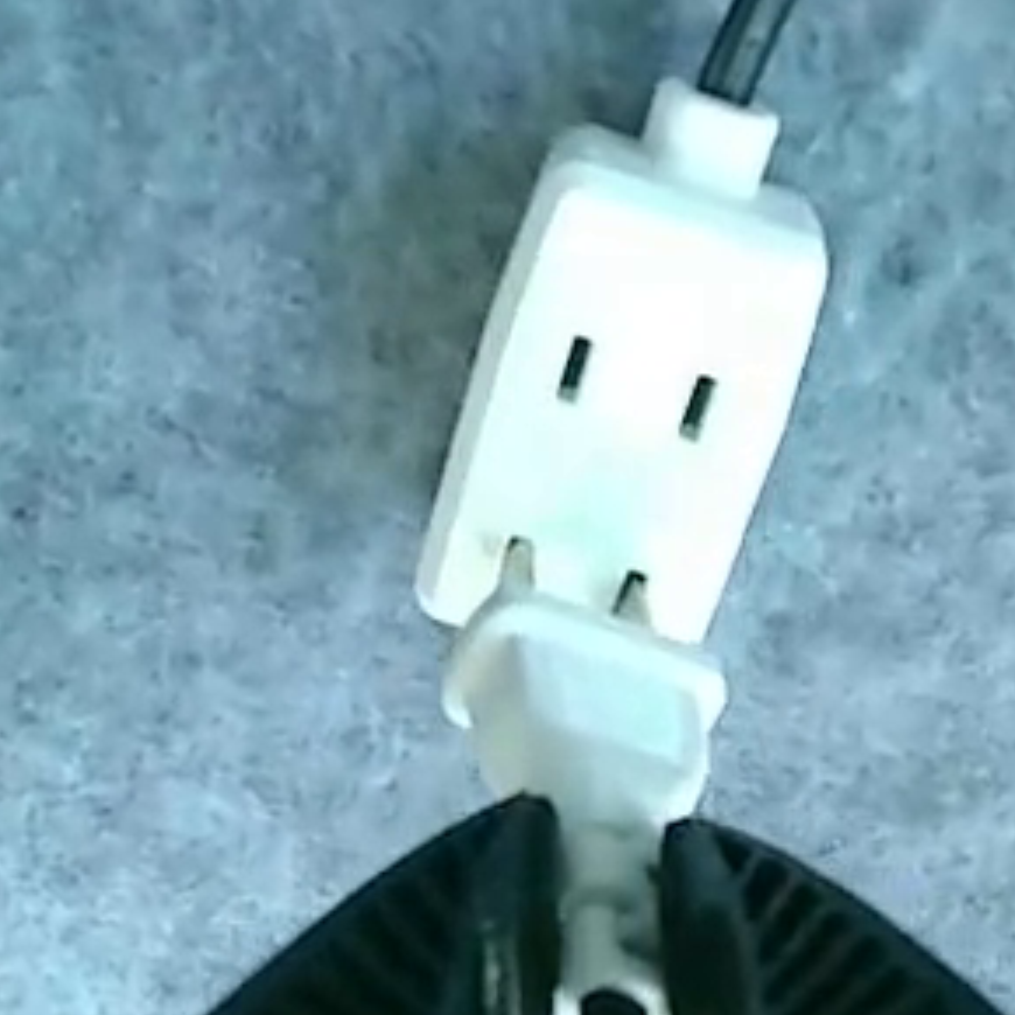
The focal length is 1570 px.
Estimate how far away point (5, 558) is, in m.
0.168
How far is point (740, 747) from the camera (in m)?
0.184
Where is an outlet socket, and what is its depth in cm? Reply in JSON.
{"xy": [624, 411], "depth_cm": 14.6}
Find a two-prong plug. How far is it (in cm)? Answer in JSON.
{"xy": [586, 712], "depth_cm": 13.3}
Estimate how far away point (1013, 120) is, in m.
0.157
